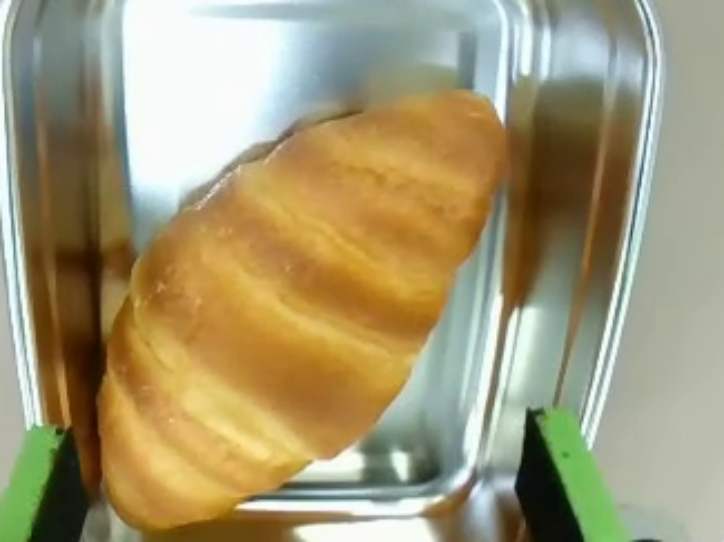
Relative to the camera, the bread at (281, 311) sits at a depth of 168 millimeters.
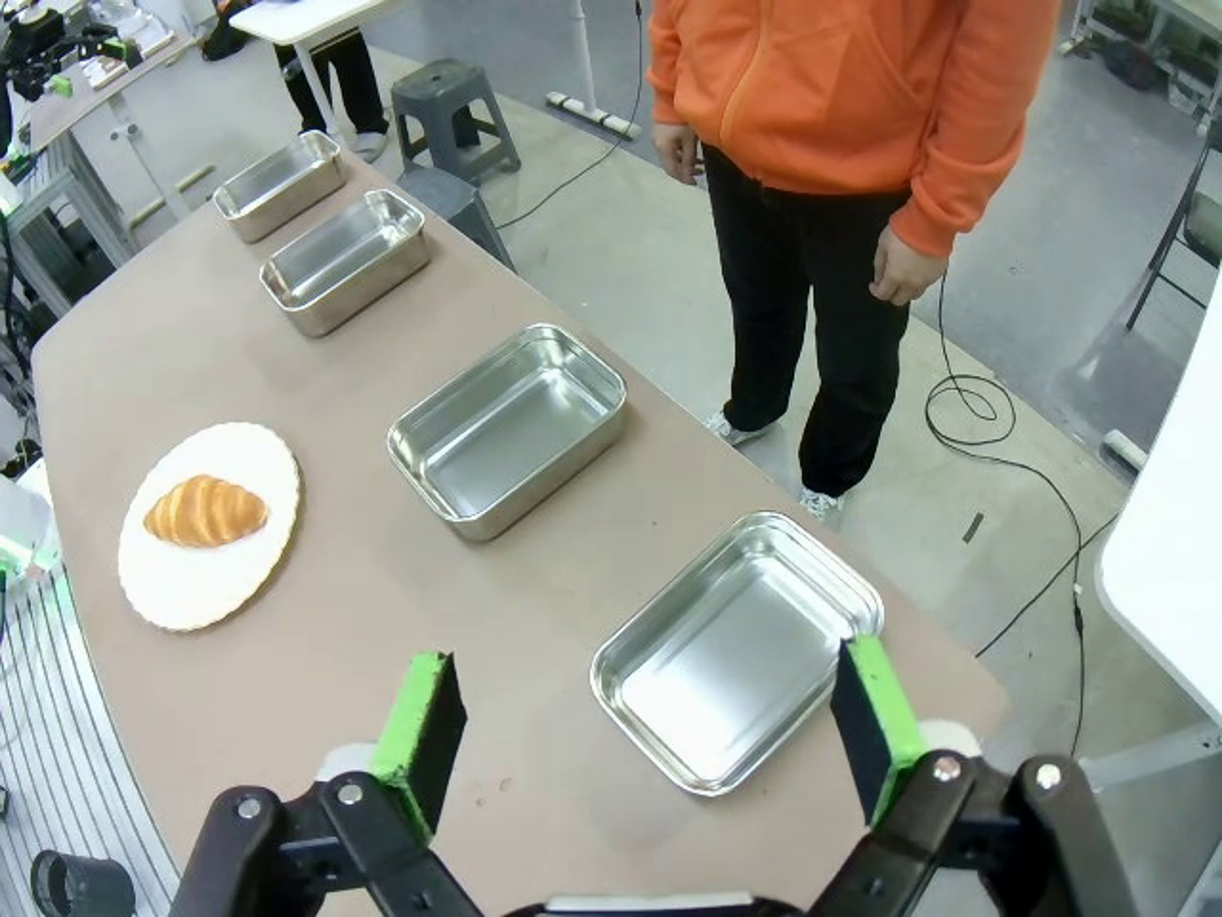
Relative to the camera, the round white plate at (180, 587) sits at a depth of 549 millimeters.
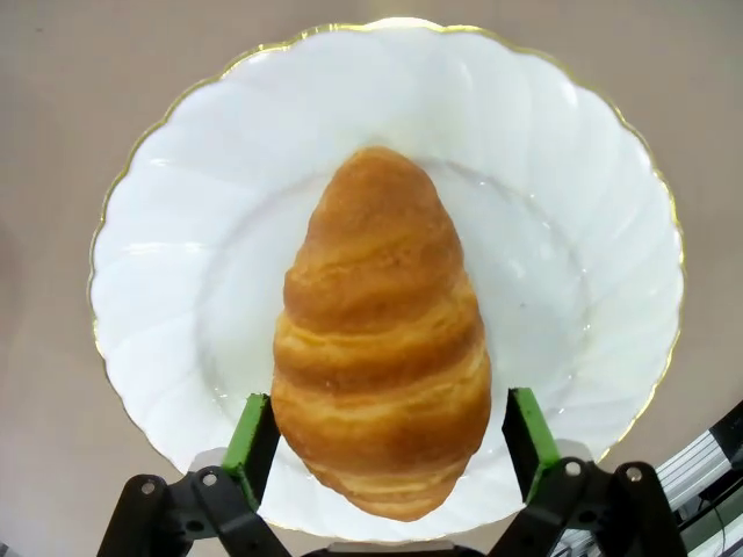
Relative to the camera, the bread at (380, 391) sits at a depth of 102 millimeters.
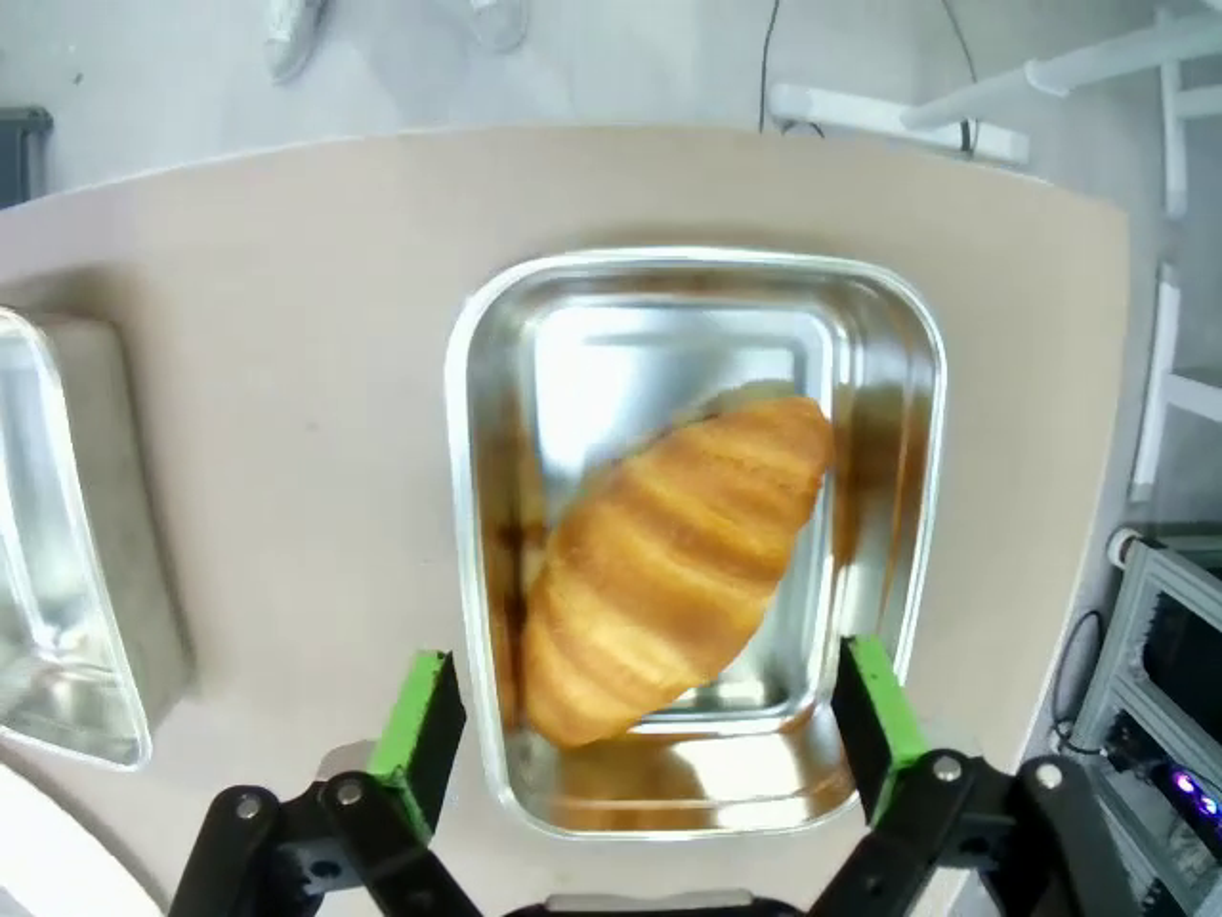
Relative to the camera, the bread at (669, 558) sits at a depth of 193 millimeters.
